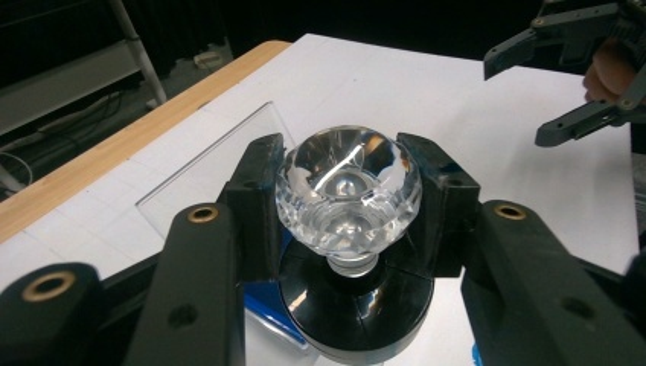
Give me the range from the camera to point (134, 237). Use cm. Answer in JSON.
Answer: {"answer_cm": 30.6}
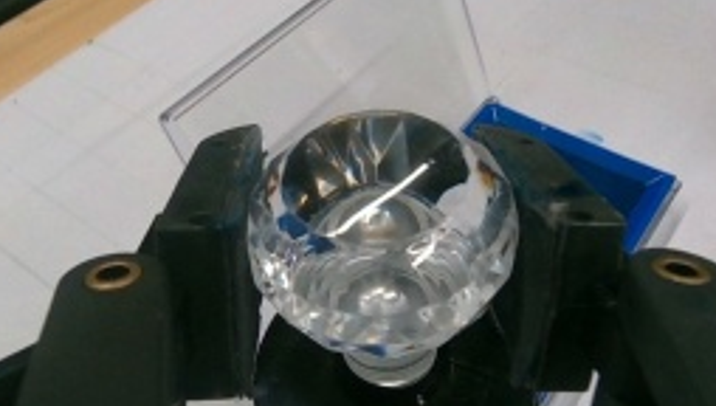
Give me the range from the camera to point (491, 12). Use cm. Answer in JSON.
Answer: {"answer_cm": 34.9}
